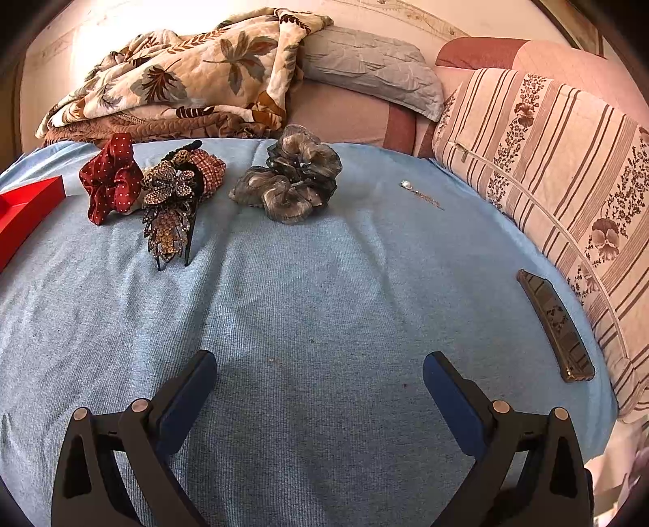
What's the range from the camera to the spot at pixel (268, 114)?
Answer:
44.6 cm
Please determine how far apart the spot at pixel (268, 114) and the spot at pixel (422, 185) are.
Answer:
35.4 cm
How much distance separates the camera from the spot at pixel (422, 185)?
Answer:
39.4 cm
